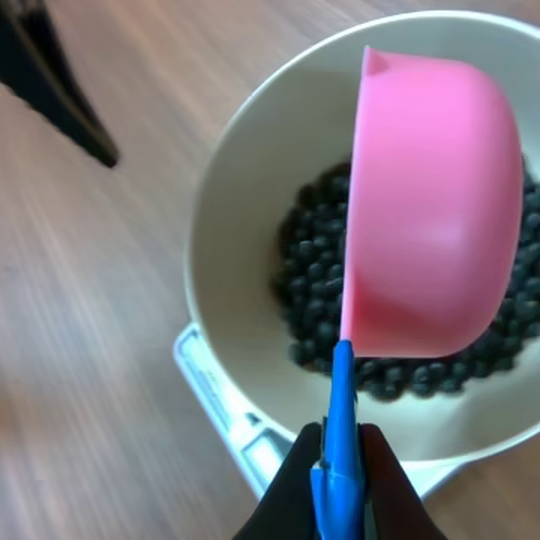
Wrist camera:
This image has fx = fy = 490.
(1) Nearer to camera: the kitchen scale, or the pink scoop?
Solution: It's the pink scoop.
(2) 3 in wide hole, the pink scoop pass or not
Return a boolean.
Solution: true
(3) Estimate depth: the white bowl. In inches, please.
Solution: About 9 in from the camera.
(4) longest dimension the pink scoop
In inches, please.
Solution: Maybe 3 in.
